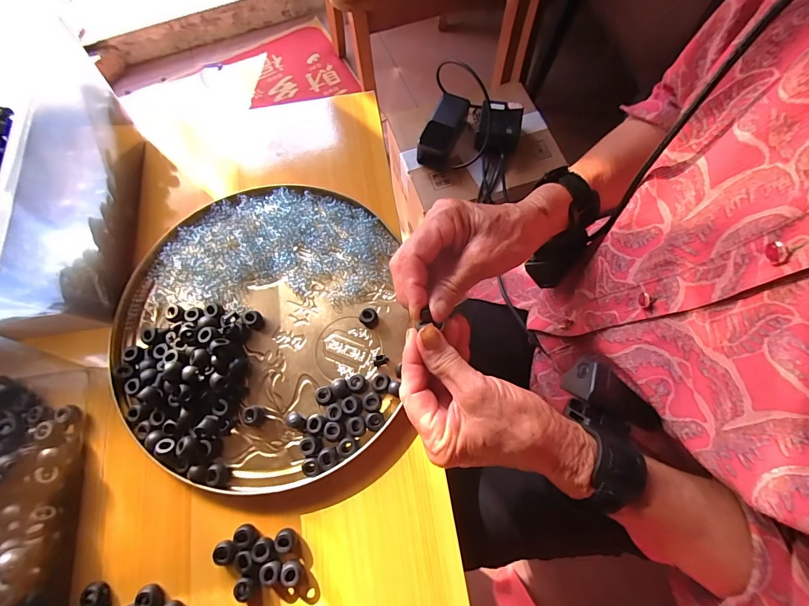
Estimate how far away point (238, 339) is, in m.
0.338
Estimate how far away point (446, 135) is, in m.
0.634
